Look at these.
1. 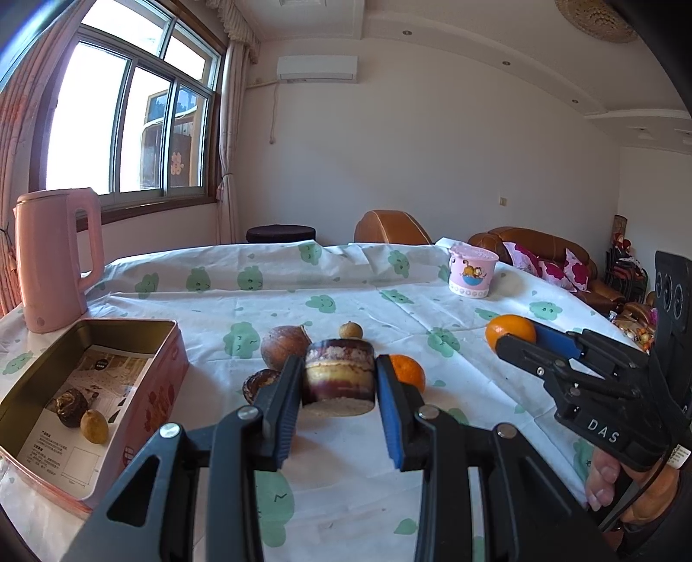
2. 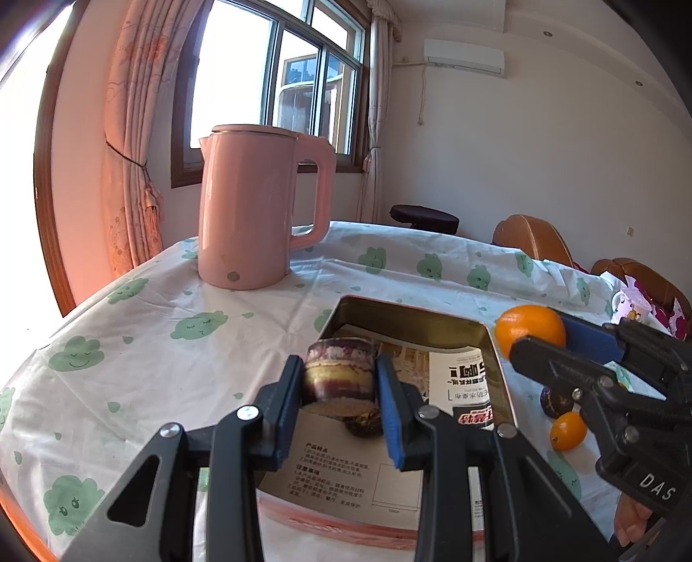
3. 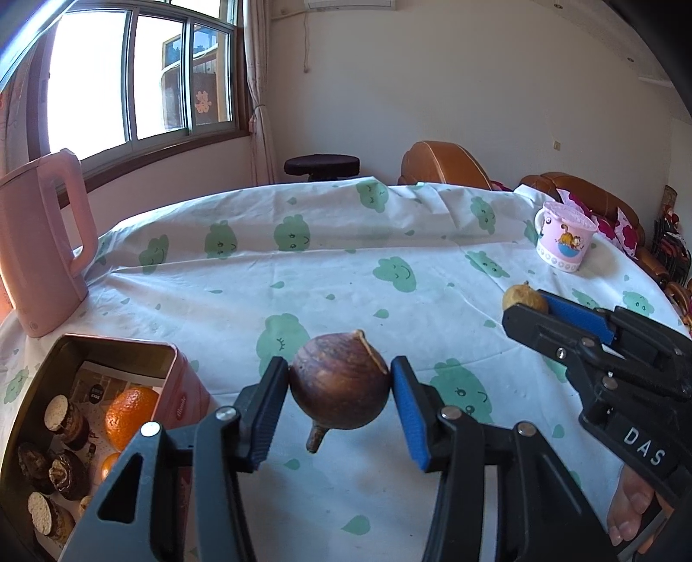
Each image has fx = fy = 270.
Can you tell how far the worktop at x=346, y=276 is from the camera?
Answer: About 27.1 centimetres.
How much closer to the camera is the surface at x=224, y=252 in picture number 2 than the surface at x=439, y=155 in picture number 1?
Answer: 195.4 centimetres.
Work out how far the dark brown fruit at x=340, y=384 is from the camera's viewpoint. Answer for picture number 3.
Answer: About 10.3 centimetres.
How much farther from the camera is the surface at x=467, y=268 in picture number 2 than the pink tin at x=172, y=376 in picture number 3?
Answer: 29.4 centimetres.
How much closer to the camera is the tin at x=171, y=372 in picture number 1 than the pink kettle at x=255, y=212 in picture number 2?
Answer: 12.2 centimetres.
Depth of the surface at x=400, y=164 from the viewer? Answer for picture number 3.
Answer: About 215.9 centimetres.
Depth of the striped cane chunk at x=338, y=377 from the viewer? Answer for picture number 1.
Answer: About 10.1 centimetres.
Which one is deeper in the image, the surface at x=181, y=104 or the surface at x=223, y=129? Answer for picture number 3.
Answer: The surface at x=223, y=129.
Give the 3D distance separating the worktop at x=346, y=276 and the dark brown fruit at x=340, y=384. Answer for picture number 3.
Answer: About 17.7 centimetres.
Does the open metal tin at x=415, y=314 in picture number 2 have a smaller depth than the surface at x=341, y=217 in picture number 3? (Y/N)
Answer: Y.
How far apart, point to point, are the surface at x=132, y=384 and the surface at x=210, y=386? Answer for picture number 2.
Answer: About 7.7 centimetres.
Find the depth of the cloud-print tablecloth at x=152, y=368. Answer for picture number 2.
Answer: About 19.2 centimetres.
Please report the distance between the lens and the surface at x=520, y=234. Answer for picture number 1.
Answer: About 227.6 centimetres.
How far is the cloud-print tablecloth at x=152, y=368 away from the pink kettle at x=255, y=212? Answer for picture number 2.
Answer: About 21.9 centimetres.
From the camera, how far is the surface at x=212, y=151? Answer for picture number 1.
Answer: About 192.2 centimetres.
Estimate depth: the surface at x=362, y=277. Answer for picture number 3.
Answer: About 27.2 centimetres.
